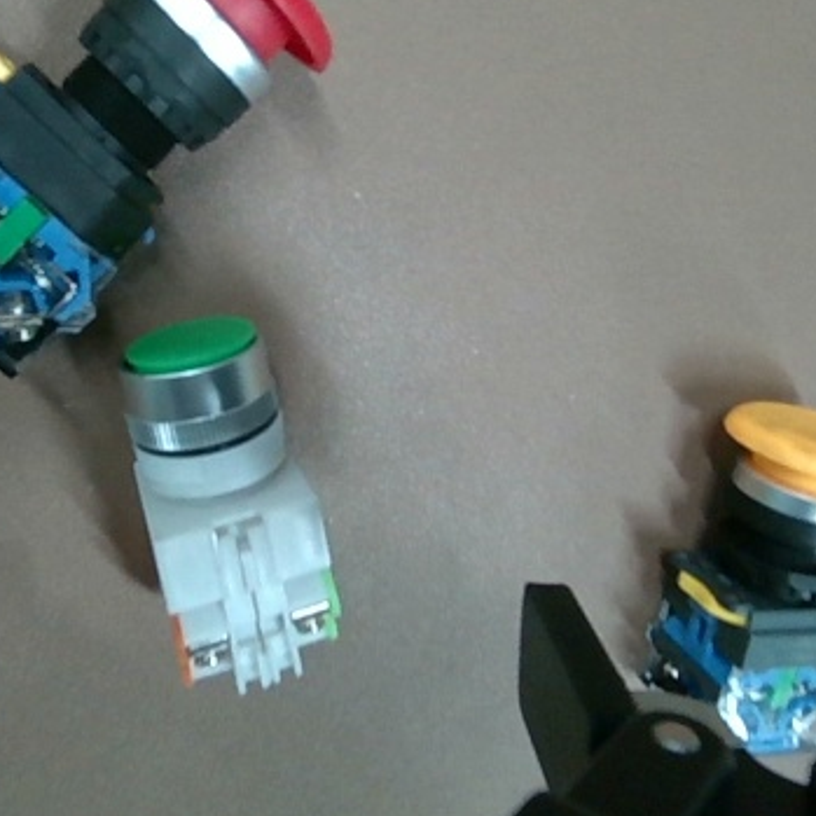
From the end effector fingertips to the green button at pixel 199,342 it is 56 millimetres.
